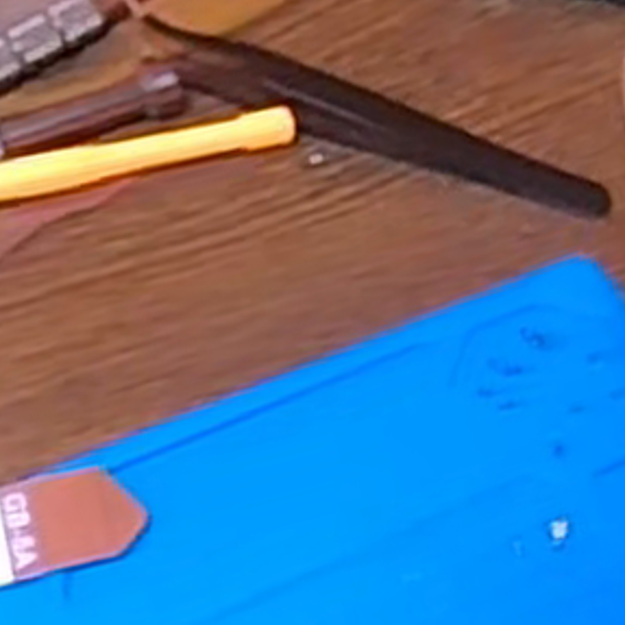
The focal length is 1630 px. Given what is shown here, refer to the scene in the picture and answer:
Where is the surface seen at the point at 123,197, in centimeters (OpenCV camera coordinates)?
(-4.0, -2.5, 35.7)

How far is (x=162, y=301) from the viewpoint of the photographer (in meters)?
0.34

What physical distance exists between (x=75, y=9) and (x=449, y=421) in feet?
0.44

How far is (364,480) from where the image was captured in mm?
311

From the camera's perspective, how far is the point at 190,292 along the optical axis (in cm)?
34.4

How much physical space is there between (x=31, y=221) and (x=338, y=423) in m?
0.08

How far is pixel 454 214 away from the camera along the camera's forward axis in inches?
14.06

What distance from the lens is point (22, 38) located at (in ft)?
1.23

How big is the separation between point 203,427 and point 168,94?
3.47 inches

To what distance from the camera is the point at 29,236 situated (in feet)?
1.15

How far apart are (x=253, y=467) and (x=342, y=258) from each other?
59mm

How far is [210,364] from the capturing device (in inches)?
13.04

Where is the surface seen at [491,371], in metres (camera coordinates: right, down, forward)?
(0.036, 0.012, 0.328)

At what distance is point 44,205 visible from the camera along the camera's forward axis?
35.4 cm

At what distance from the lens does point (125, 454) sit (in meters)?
0.31

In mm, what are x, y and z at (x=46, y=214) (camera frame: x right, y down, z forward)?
(-56, -20, 353)
